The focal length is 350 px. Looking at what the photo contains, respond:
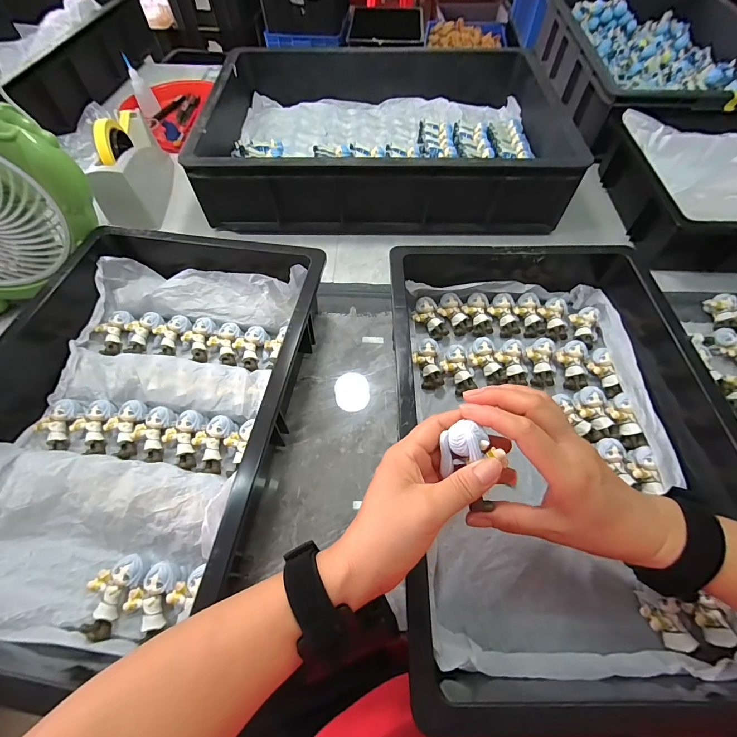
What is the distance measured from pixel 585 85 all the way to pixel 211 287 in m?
0.788

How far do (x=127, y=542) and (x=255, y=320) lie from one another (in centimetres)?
26.6

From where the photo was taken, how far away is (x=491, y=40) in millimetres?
1690

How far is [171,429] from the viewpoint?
38.6cm

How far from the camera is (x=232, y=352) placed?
0.434 m

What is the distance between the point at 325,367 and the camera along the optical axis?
1.492ft

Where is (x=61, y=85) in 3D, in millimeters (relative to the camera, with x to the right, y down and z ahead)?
(-592, -546, 681)

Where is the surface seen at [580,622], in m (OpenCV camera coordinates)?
(0.186, 0.223, 0.310)

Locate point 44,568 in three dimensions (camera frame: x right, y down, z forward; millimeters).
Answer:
(-293, 181, 320)

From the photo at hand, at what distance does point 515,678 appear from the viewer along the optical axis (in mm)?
269

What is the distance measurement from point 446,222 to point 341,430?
1.257ft

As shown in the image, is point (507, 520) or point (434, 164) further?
point (434, 164)

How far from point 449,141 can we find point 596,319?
1.342ft

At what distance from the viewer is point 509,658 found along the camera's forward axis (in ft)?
0.919

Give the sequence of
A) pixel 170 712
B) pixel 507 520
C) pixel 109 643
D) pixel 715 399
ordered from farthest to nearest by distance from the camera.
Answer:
pixel 715 399 > pixel 109 643 > pixel 507 520 > pixel 170 712

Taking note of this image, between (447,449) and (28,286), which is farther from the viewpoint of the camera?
(28,286)

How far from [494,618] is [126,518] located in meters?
0.345

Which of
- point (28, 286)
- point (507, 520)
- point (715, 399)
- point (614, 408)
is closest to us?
point (507, 520)

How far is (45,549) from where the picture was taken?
326 mm

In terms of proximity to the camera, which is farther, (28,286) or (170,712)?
(28,286)

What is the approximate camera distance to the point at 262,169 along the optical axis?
48.8 centimetres

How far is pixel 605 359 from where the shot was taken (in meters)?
0.427

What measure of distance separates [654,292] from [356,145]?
0.512m
